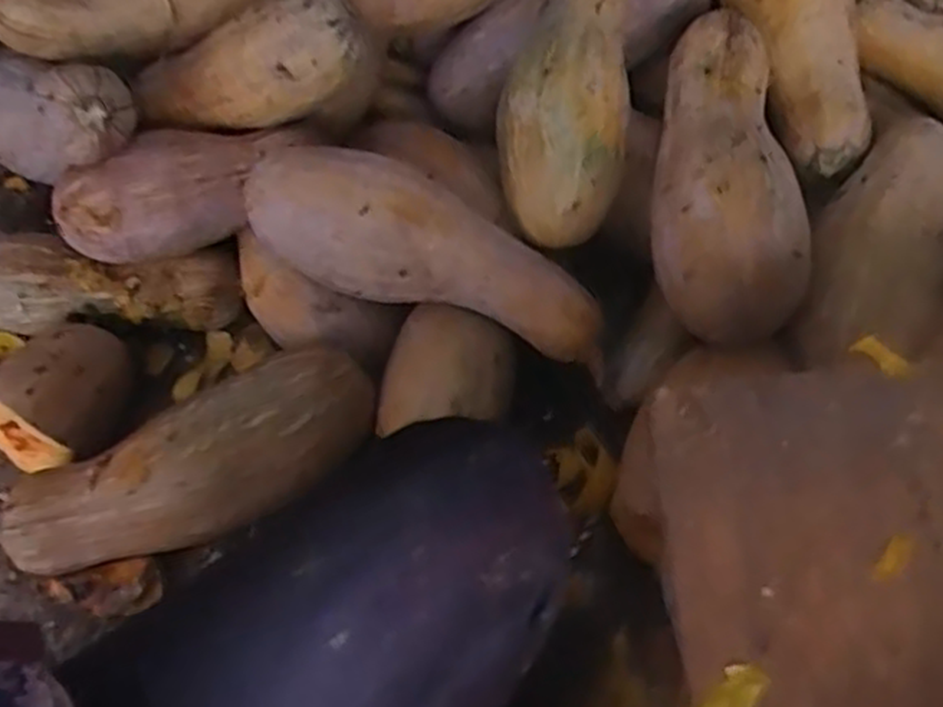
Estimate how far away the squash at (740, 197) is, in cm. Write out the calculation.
Edge pixels: (731, 10), (731, 345)
Real size ≈ 31.0 cm
Size in pixels = 345 − 10 = 335 px
Focal length ≈ 880 px
Distance from the camera = focal length × real size ÷ size in pixels = 880 × 31.0 ÷ 335 = 81.4 cm
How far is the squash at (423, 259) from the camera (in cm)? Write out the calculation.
Edge pixels: (244, 198), (598, 307)
Real size ≈ 34.3 cm
Size in pixels = √((598 − 244)² + (307 − 198)²) = 370 px
Distance from the camera = focal length × real size ÷ size in pixels = 880 × 34.3 ÷ 370 = 81.6 cm
